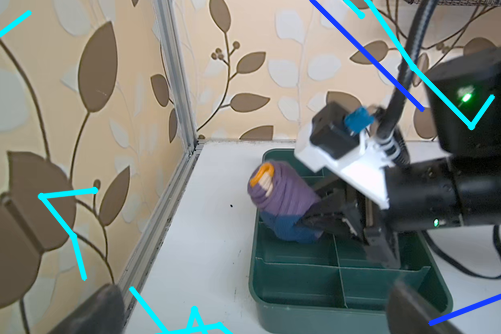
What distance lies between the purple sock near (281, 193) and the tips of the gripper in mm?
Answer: 178
